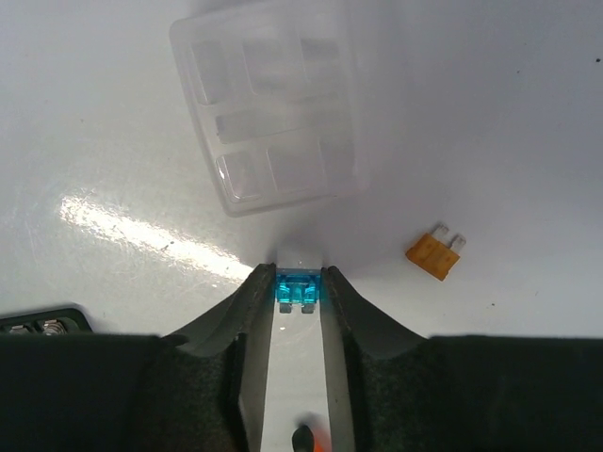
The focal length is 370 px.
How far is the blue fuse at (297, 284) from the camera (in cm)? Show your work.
True size ≈ 1.4 cm
Edges: (297, 269), (297, 303)
Size in pixels = 303 - 269 = 34 px
Depth = focal length × true size / size in pixels = 370 × 1.4 / 34 = 15.2 cm
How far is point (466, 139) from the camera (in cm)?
13.0
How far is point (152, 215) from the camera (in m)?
0.142
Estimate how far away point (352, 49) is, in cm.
11.7
